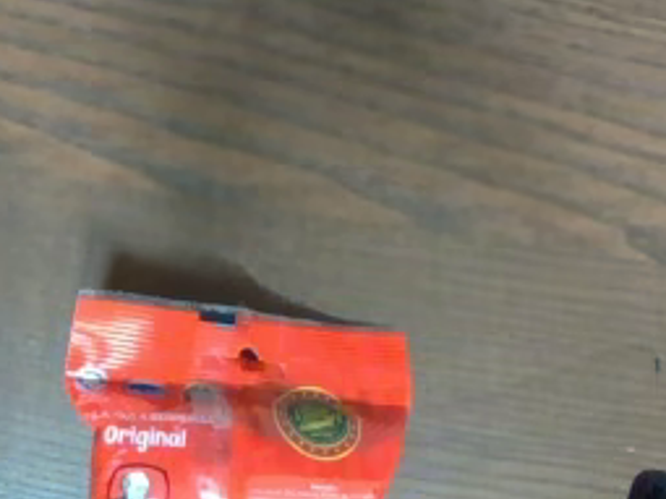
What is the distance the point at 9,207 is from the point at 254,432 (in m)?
0.116

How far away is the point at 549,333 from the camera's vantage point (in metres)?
0.309

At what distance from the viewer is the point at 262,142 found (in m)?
0.301

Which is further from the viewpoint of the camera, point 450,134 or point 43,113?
point 450,134

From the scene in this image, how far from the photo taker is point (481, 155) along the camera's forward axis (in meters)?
0.313

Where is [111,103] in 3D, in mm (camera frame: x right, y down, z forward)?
(-79, -52, 294)

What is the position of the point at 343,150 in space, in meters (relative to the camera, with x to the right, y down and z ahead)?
(0.003, -0.036, 0.305)

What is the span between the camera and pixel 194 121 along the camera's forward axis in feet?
0.978

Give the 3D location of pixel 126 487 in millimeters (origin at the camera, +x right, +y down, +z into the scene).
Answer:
(-59, 68, 240)

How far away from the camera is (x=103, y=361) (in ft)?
0.828

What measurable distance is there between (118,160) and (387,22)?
0.111m

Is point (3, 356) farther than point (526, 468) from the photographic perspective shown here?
No

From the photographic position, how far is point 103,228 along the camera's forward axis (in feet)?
0.947

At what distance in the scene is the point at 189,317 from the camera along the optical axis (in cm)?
26.4

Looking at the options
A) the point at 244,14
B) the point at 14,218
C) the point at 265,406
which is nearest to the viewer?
the point at 265,406

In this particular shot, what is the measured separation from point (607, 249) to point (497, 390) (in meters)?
0.066

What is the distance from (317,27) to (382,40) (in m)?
0.025

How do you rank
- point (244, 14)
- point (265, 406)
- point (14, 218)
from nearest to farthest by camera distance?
point (265, 406), point (14, 218), point (244, 14)

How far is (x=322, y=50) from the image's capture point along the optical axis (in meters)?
0.309

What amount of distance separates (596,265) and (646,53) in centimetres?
8.4

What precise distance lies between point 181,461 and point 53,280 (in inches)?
3.25

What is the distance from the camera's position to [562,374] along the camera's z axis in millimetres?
308

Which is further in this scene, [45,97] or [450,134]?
[450,134]
